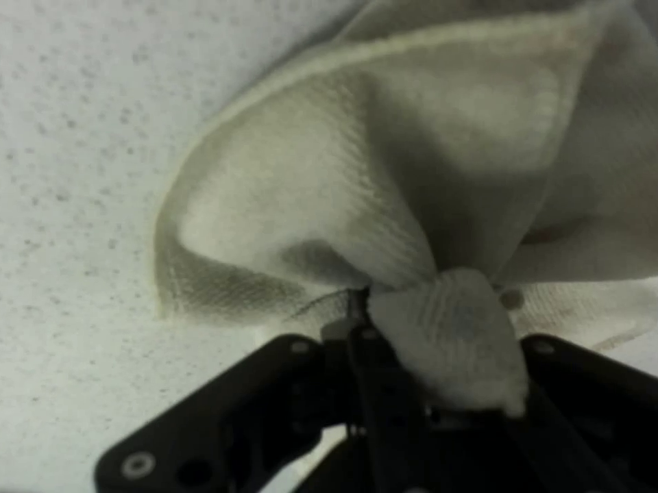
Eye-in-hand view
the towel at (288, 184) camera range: 128 mm
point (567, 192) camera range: 156 mm
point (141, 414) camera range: 226 mm
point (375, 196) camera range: 124 mm
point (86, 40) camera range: 103 mm
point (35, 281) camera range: 152 mm
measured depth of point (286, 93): 116 mm
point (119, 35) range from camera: 104 mm
